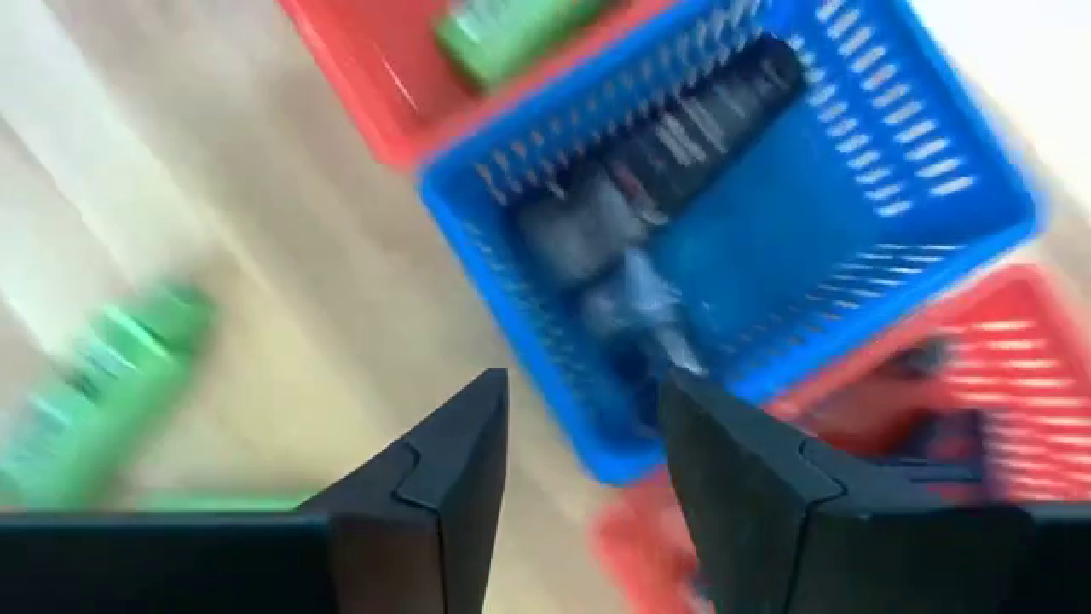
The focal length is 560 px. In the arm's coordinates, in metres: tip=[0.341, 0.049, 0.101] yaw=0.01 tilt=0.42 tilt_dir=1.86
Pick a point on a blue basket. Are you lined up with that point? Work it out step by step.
Blue basket: pixel (733, 239)
Spot straight below the gripper: (601, 366)
Gap right in the image ≈ 0.051 m
Gap up in the image ≈ 0.049 m
Image right, in the arm's axes = (cos(yaw), sin(yaw)) = (cos(0.01), sin(0.01)) = (1.000, 0.010)
Image up, in the arm's axes = (-sin(yaw), cos(yaw)) = (-0.010, 1.000)
Move = gap right × image right + gap up × image up = 0.051 × (1.000, 0.010) + 0.049 × (-0.010, 1.000) = (0.051, 0.050) m
New position = tip + move = (0.341, 0.049) + (0.051, 0.050) = (0.392, 0.099) m
Length of the move = √(0.051² + 0.050²) = 0.071 m
Lined up (within 0.02 m)? 0.071 ≥ 0.02, so no
